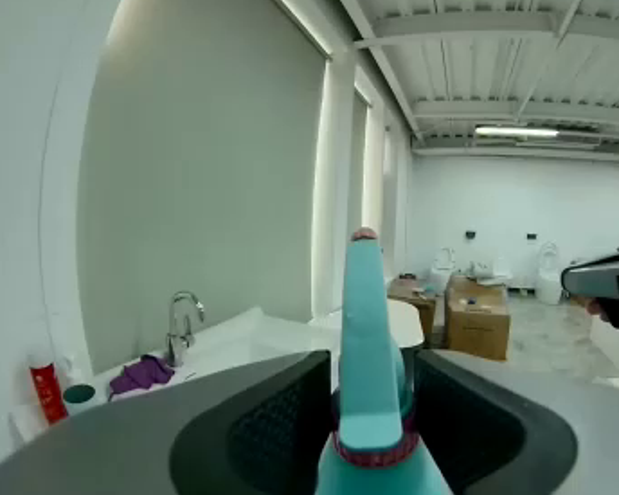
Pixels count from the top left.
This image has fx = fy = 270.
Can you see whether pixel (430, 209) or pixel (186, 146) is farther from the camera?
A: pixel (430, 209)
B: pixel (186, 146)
A

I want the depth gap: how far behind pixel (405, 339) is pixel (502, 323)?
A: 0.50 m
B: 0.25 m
A

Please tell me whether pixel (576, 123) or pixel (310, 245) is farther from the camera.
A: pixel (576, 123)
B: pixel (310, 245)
A

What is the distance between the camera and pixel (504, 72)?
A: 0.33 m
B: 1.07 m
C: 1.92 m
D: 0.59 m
C

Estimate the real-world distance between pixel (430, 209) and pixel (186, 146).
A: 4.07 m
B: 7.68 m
A

